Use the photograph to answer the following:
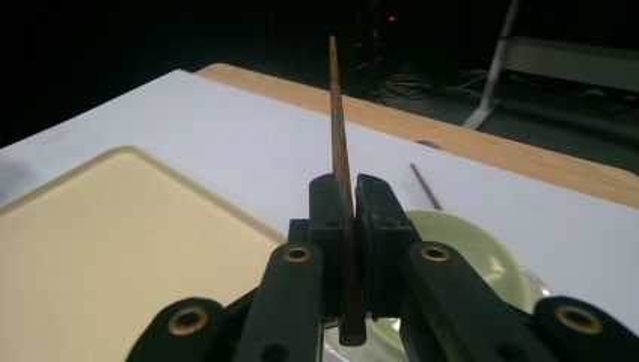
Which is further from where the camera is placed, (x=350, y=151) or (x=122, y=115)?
(x=122, y=115)

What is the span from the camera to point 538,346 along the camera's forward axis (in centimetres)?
4.7

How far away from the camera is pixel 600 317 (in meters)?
0.054

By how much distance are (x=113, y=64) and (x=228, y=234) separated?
2.695 feet

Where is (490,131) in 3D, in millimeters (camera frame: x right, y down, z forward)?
(801, -228, 1523)

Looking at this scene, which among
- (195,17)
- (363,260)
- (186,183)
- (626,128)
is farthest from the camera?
(626,128)

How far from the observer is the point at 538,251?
311 mm

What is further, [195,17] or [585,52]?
[585,52]

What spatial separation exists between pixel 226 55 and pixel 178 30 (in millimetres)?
229

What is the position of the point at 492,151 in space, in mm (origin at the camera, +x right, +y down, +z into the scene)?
(241, -41, 454)

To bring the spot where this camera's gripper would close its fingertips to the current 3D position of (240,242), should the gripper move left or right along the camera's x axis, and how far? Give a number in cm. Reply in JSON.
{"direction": "left", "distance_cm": 9.1}

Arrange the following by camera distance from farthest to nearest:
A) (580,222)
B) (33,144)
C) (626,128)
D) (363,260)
(626,128)
(33,144)
(580,222)
(363,260)

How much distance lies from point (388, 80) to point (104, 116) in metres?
1.661

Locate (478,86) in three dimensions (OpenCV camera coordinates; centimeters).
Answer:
(87.0, -51.2, 177.7)

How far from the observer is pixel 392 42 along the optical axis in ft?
6.137

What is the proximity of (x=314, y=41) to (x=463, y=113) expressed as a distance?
0.825 metres

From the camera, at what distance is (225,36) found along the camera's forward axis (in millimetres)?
1252

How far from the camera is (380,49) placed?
71.92 inches

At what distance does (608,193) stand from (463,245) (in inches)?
10.01

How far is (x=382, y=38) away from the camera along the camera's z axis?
1.804m

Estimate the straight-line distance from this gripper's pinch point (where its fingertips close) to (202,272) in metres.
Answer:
0.254

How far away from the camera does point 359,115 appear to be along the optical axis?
0.545 m

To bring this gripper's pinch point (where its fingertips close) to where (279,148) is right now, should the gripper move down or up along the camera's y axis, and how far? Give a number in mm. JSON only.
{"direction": "up", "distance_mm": 52}

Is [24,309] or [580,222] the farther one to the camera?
[580,222]

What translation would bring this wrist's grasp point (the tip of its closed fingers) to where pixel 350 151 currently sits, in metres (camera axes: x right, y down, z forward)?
(0.034, -0.046, 0.335)

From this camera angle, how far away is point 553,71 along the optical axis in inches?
54.83

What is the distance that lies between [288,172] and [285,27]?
1247mm
